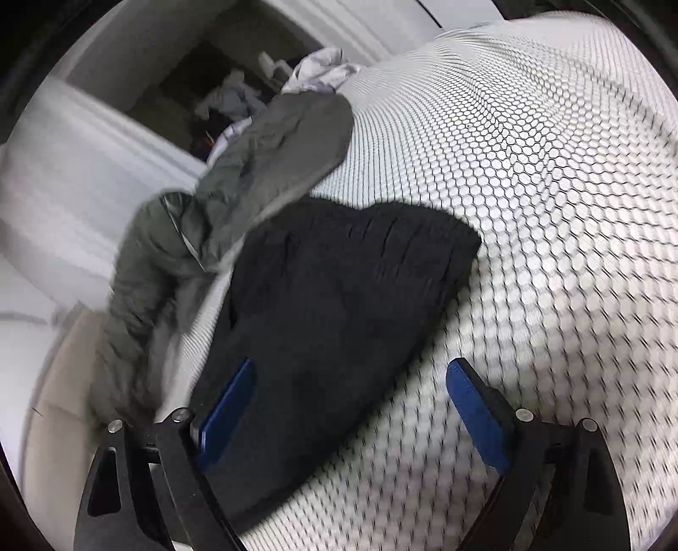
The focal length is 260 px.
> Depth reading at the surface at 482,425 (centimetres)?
7.1 cm
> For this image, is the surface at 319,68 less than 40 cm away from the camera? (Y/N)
N
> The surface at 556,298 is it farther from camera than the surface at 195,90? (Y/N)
N
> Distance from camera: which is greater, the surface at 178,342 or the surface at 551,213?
the surface at 178,342
